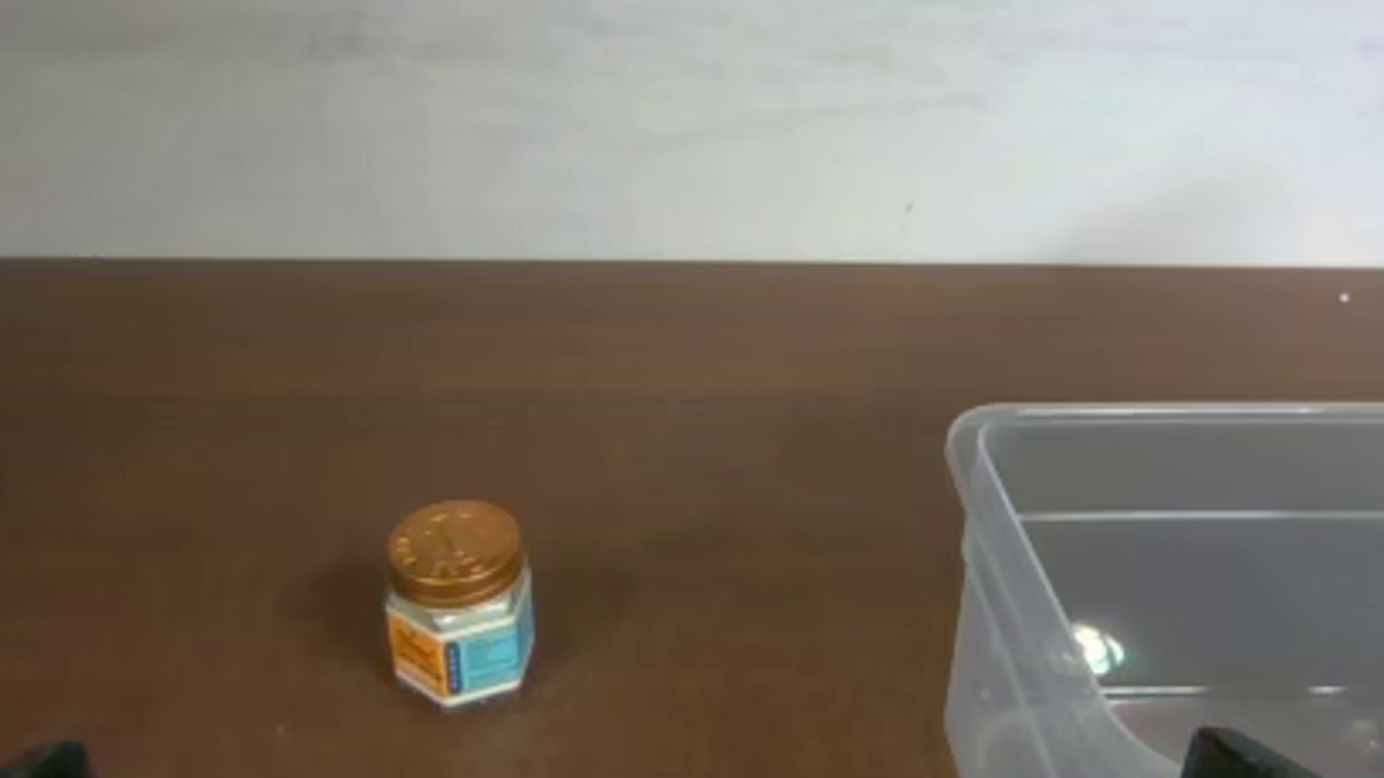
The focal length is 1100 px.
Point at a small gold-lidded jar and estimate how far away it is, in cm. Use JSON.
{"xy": [461, 576], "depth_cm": 31.9}
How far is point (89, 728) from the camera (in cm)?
32.7
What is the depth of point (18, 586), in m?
0.383
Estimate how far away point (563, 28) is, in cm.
57.7
